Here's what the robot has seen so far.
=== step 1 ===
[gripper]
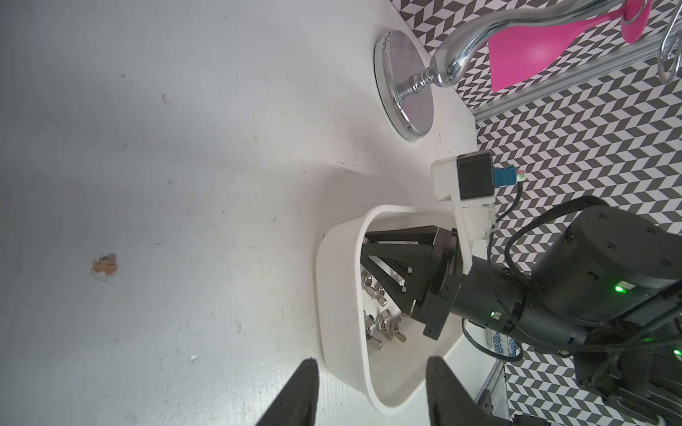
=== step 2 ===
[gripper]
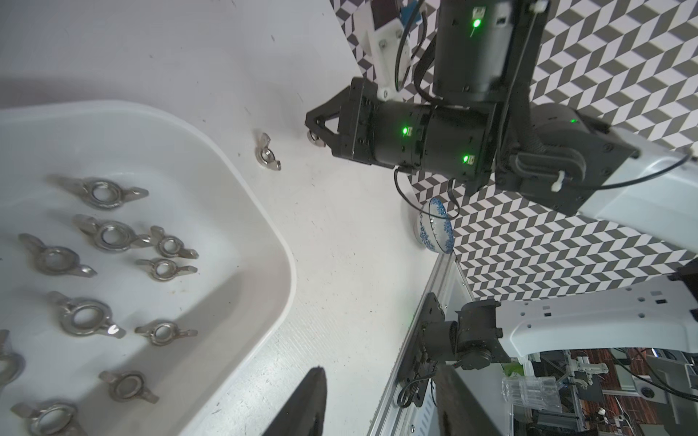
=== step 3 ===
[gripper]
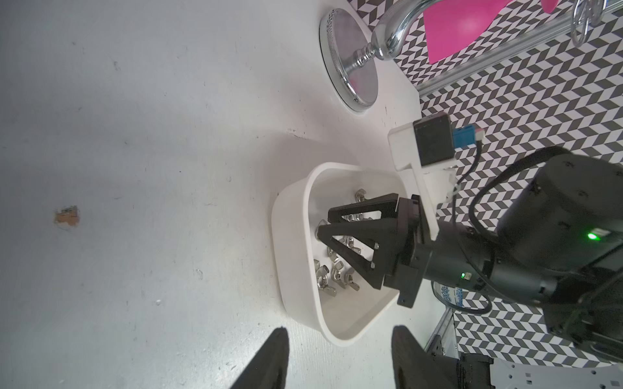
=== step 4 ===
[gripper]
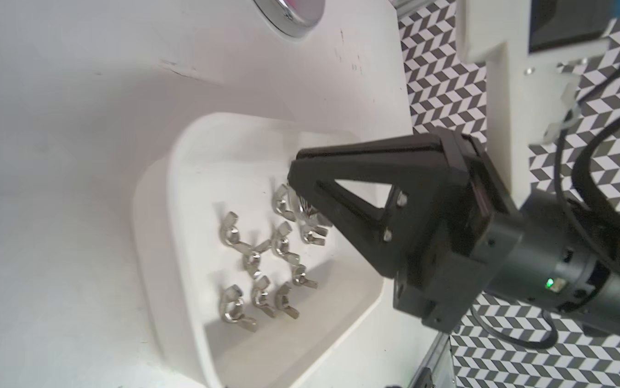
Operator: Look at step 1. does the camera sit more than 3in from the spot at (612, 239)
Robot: yes
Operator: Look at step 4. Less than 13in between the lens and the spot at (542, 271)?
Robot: yes
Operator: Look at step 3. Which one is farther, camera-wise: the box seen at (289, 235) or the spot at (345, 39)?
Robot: spot at (345, 39)
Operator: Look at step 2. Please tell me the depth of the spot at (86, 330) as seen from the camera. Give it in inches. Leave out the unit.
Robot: 5.7
